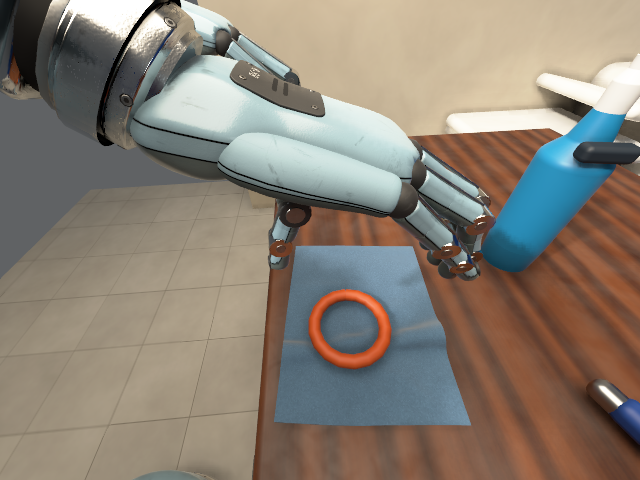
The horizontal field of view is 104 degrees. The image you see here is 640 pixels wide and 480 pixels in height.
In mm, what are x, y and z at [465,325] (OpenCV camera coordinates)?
(188, 111, 327)

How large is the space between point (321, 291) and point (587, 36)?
197.8 cm

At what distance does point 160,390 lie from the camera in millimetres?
1029

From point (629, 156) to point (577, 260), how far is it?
21.8cm

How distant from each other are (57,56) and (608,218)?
0.724m

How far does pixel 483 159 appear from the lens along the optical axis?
2.080ft

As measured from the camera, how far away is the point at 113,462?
0.874 m

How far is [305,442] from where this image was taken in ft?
0.808

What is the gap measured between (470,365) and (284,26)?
1467mm

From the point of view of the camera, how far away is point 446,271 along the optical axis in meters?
0.191

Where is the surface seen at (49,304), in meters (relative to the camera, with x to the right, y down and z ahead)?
(-1.428, 0.341, 1.333)

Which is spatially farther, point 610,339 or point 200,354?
point 200,354

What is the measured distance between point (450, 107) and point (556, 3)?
562mm

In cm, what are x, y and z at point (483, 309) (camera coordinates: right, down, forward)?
(22.2, 9.4, 34.2)

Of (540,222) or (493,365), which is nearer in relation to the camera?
(493,365)

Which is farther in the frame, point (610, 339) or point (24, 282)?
point (24, 282)

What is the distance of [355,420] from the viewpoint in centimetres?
25.6

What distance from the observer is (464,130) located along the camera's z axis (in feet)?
4.485

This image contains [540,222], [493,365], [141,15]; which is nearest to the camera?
[141,15]

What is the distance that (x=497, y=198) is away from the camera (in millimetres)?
518

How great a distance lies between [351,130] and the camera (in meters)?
0.110

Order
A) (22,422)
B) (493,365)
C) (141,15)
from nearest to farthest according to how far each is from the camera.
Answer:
(141,15)
(493,365)
(22,422)

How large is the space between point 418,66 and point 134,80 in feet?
5.276
